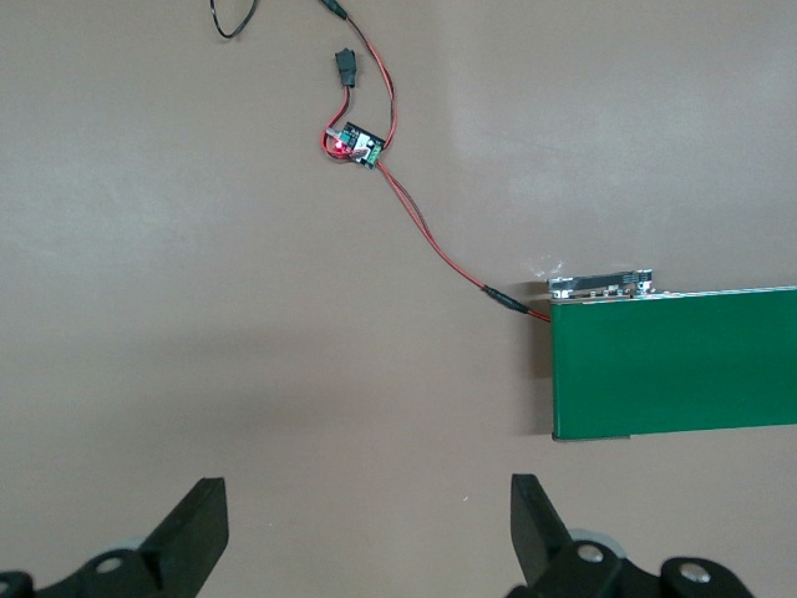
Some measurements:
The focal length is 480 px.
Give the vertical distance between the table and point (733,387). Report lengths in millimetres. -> about 73 millimetres
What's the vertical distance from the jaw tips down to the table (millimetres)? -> about 415 millimetres
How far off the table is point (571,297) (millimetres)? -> about 62 millimetres
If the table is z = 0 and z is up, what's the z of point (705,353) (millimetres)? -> about 72 millimetres
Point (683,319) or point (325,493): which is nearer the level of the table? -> point (325,493)
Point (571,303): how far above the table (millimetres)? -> about 68 millimetres
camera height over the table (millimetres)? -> about 569 millimetres
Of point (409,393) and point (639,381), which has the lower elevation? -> point (409,393)
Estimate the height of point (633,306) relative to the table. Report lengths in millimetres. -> about 70 millimetres
